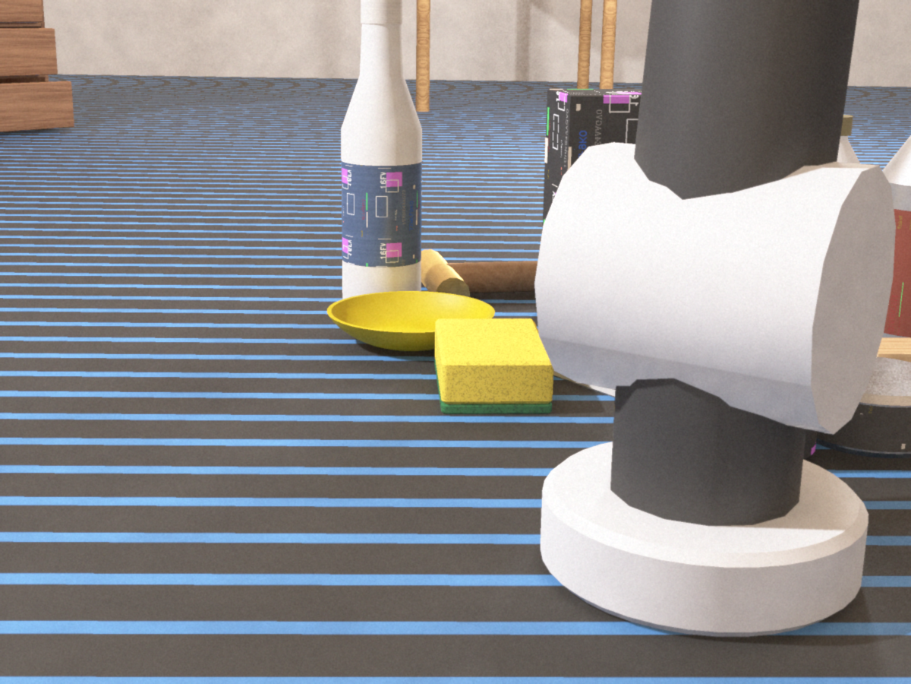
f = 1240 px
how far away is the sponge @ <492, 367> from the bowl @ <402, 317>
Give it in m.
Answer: 0.206 m.
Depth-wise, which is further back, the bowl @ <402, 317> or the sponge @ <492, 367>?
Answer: The bowl.
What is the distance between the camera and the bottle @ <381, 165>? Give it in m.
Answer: 0.899 m.
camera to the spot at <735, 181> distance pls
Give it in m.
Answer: 0.460 m.
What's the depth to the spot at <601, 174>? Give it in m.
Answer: 0.492 m.
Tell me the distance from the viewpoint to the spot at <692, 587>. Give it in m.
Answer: 0.469 m.
